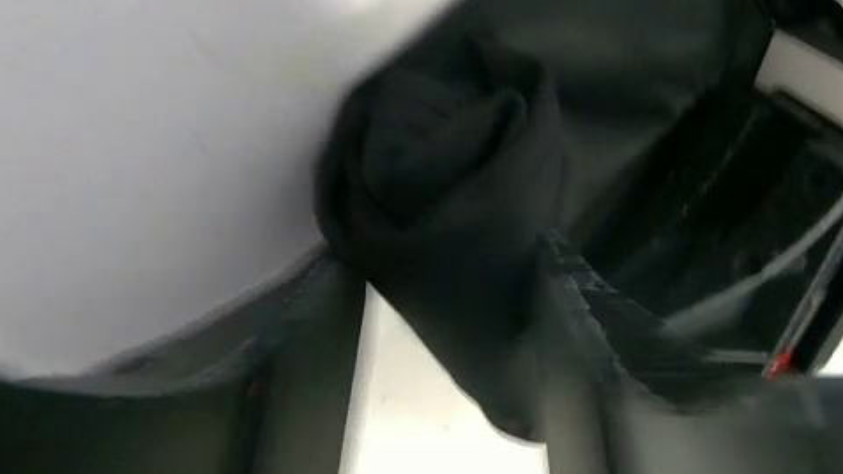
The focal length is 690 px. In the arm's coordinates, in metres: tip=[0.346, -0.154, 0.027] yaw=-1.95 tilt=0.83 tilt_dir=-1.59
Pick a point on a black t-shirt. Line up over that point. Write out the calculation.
Black t-shirt: pixel (444, 174)
Where the gripper would land: (448, 242)
Error right in the image: about -0.001 m
Error up in the image: about 0.020 m
Image right, in the arm's axes = (cos(yaw), sin(yaw)) = (cos(-1.95), sin(-1.95)) = (-0.370, -0.929)
Image up, in the arm's axes = (-sin(yaw), cos(yaw)) = (0.929, -0.370)
Move = error right * image right + error up * image up = -0.001 * (-0.370, -0.929) + 0.020 * (0.929, -0.370) = (0.019, -0.006) m
Goal = tip + move = (0.346, -0.154) + (0.019, -0.006) = (0.365, -0.160) m
Distance to move = sqrt(0.019^2 + (-0.006)^2) = 0.01992 m
Lined up before the move (within 0.02 m)? 0.01992 < 0.02, so yes
